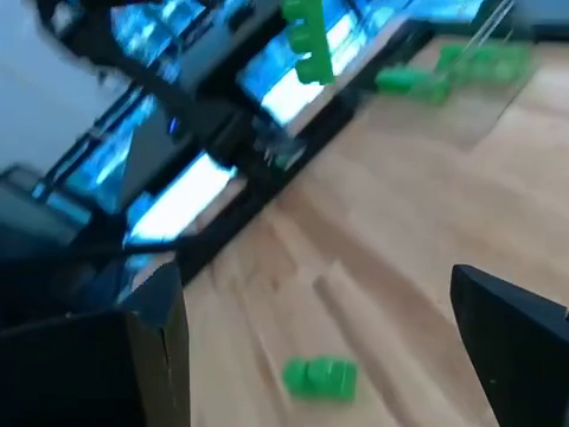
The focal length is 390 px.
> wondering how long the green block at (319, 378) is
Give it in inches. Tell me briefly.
Roughly 2.6 inches.
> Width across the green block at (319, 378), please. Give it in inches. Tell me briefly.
1.4 inches or so.
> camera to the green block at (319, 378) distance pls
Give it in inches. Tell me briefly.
I'd say 13.1 inches.
